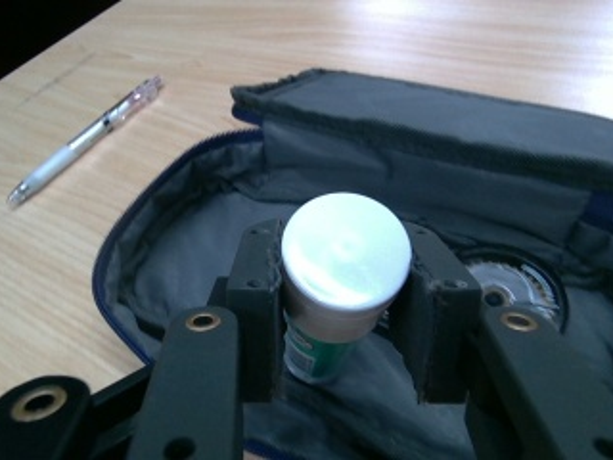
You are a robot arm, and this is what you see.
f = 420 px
Input: I'm trying to figure out if the surface at column 274, row 112 or the small bottle at column 341, row 278 is closer to the camera. Which?
Output: the small bottle at column 341, row 278
Input: I'm trying to figure out if the surface at column 567, row 184 or the surface at column 163, row 196 is closer to the camera. Which?
Output: the surface at column 567, row 184
Input: I'm trying to figure out if the surface at column 123, row 422 or the surface at column 33, row 41 is closer to the camera. Which?
Output: the surface at column 123, row 422
Input: I'm trying to figure out if the surface at column 108, row 37 or the surface at column 37, row 284 is closer to the camera. Which?
Output: the surface at column 37, row 284
Input: How long would a straight line from the surface at column 163, row 196 to the small bottle at column 341, row 278 be?
Output: roughly 14.8 centimetres
Input: Please compute the straight-line distance between the surface at column 33, row 41 and the surface at column 108, row 37.
Output: roughly 12.9 centimetres
Input: Estimate how far the surface at column 37, row 284 lies from the surface at column 567, row 184 in the physical scene.
Output: roughly 25.9 centimetres
